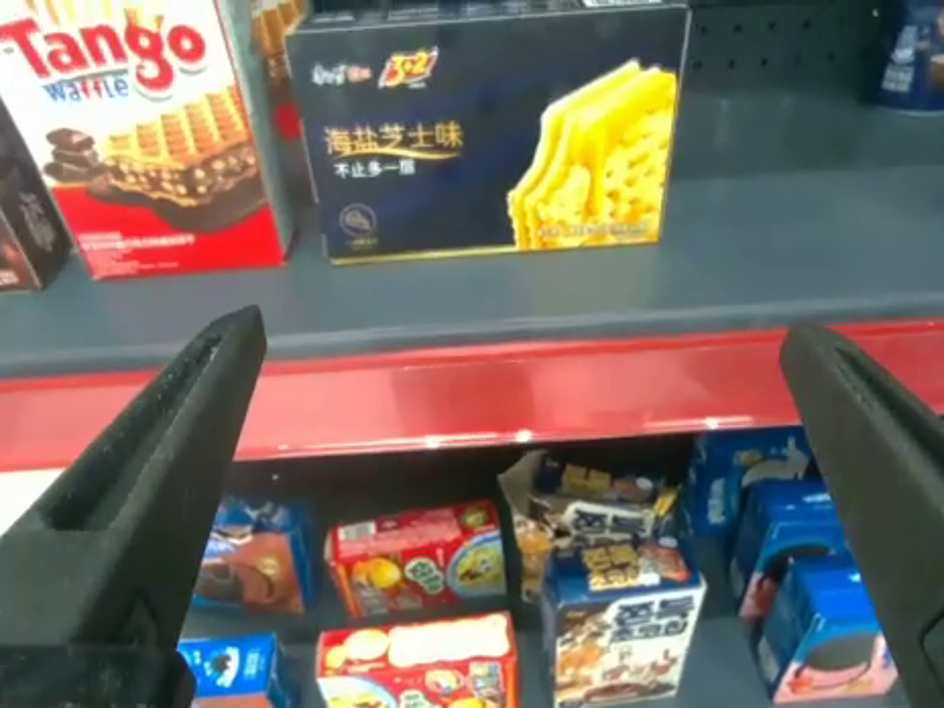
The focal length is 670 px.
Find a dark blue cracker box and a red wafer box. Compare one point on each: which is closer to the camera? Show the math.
Dark blue cracker box: at (820, 647), depth ≈ 49.4 cm
Red wafer box: at (414, 560), depth ≈ 59.1 cm
Comparison: 49.4 < 59.1
Answer: dark blue cracker box
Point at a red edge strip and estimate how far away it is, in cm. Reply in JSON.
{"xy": [536, 389], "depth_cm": 27.2}
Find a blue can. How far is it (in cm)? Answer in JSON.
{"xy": [942, 33], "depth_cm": 40.4}
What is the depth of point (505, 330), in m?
0.28
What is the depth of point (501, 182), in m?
0.30
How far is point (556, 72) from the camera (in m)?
0.27
